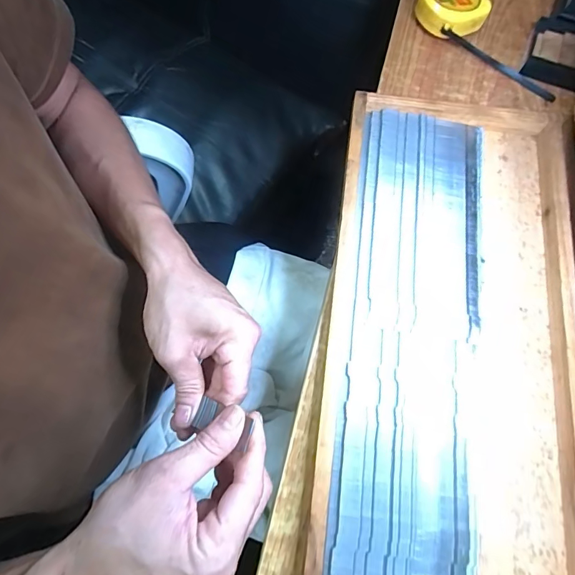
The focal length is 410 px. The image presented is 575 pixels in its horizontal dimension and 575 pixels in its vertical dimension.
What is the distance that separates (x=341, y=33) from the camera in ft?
2.637

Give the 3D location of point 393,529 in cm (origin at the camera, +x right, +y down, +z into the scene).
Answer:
(7.6, 17.1, 30.7)

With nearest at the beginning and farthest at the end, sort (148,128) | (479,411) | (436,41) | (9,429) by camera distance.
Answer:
(9,429) → (479,411) → (436,41) → (148,128)

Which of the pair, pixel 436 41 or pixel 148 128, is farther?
pixel 148 128

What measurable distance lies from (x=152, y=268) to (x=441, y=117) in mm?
308

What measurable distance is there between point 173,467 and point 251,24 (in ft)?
3.148

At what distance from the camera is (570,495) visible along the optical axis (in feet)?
1.015

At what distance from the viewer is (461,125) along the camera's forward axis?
1.297ft

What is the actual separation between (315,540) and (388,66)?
0.437 meters

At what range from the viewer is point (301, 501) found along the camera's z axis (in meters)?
0.321

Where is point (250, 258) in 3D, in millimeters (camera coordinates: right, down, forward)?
(-48, -41, 541)

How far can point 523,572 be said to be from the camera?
0.306 m

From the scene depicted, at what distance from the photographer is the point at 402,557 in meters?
0.303

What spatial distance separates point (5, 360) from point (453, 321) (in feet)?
1.064

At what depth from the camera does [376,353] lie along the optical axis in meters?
0.339

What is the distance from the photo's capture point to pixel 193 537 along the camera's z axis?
0.243 meters

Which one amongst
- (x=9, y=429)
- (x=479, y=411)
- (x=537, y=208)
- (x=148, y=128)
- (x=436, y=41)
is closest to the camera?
(x=9, y=429)

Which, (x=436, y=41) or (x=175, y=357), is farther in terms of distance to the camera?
(x=436, y=41)

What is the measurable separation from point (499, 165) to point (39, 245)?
1.300 feet

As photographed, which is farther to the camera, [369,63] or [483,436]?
[369,63]

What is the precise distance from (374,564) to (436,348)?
0.160 meters

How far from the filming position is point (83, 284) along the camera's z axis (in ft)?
1.004

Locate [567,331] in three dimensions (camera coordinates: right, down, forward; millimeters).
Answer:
(223, 34, 328)
